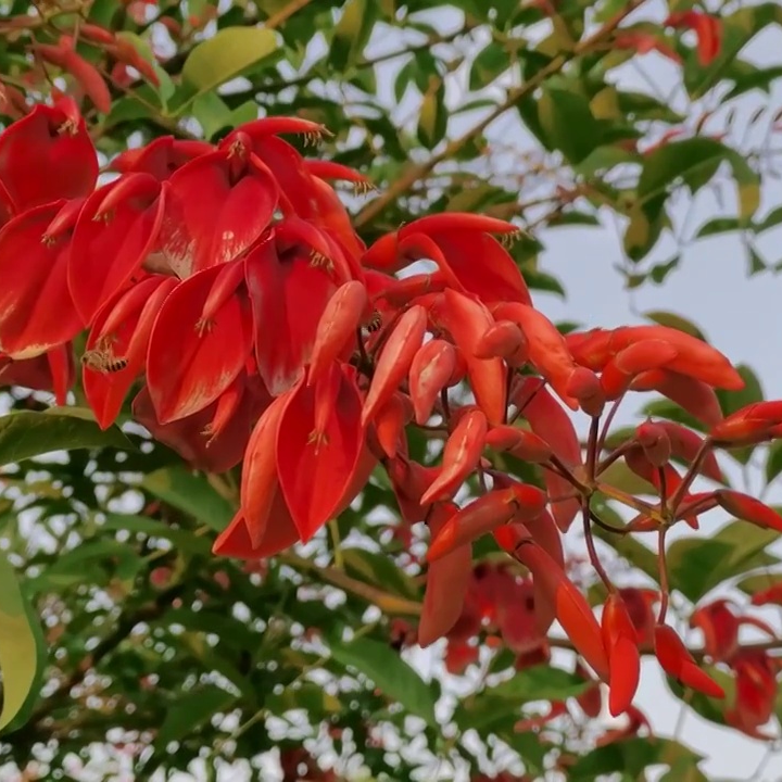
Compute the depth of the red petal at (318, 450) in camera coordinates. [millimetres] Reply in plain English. It's about 308mm away.
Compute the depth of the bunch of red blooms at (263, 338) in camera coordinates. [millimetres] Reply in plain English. It's about 320mm away.
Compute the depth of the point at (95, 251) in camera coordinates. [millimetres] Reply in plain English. It's about 346mm away.
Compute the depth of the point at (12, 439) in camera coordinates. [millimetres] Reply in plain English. It's about 394mm away.
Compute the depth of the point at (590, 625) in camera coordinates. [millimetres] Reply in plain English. It's about 315mm away.
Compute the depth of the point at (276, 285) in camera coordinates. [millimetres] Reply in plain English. It's about 325mm away.
